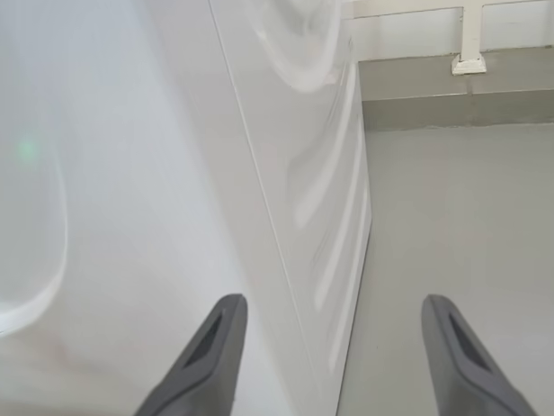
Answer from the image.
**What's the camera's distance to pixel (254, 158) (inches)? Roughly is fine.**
The depth is 11 inches.

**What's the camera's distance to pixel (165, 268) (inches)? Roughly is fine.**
The depth is 10 inches.

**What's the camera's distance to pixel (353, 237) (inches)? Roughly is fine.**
The depth is 23 inches.

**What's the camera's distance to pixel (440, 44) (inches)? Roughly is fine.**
The depth is 44 inches.

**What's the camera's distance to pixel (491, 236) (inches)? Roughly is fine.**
The depth is 27 inches.

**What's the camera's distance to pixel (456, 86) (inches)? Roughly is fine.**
The depth is 39 inches.

